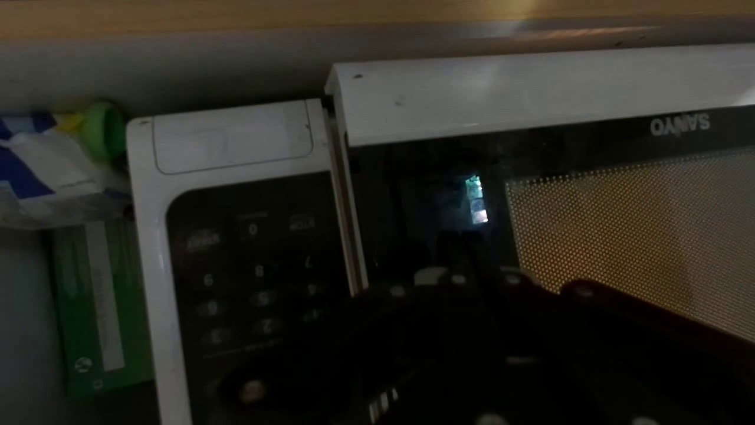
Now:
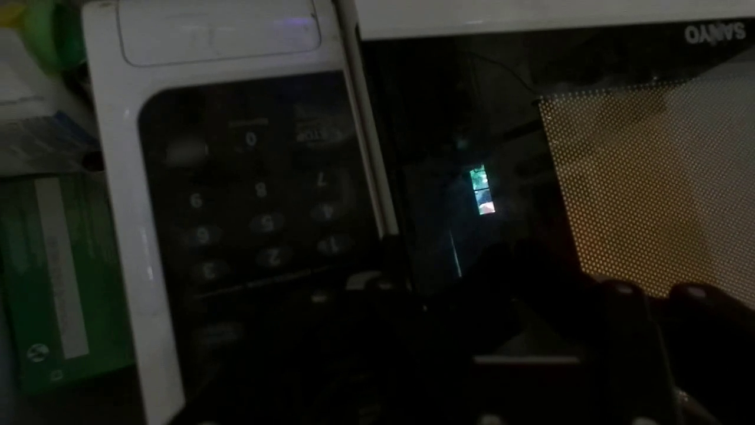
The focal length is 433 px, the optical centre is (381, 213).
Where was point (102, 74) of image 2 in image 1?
[141, 180]
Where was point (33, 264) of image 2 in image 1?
[81, 291]
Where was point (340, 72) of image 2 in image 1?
[328, 172]
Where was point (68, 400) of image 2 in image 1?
[106, 402]
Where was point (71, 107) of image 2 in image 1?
[116, 181]
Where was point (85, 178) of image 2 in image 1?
[125, 223]
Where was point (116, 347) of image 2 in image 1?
[146, 363]
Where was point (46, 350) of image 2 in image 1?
[89, 363]
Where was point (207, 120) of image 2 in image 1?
[219, 215]
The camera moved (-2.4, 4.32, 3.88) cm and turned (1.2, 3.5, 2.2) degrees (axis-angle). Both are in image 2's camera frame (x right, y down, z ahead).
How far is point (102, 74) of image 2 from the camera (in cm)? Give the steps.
Same point in image 1: (141, 180)
Lens distortion: small
Corrected for the turn = (141, 180) rotated by (-1.2, -3.5, -2.2) degrees = (105, 198)
Parallax in y = 198 - 74 = 124 px
Pixels from centre = 198 - 213 = -15 px
Depth = (focal length * move down - pixels from centre * move ahead) / parallax = (433 * 4.32 - (-15) * 3.88) / 124 = (1870.56 - (-58.2)) / 124 = 1928.76 / 124 = 15.6 cm
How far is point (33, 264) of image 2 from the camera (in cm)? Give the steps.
Same point in image 1: (81, 291)
Lens distortion: small
Corrected for the turn = (81, 291) rotated by (-1.2, -3.5, -2.2) degrees = (42, 317)
Parallax in y = 317 - 264 = 53 px
Pixels from centre = 317 - 213 = 104 px
Depth = (focal length * move down - pixels from centre * move ahead) / parallax = (433 * 4.32 - 104 * 3.88) / 53 = (1870.56 - 403.52) / 53 = 1467.04 / 53 = 27.7 cm
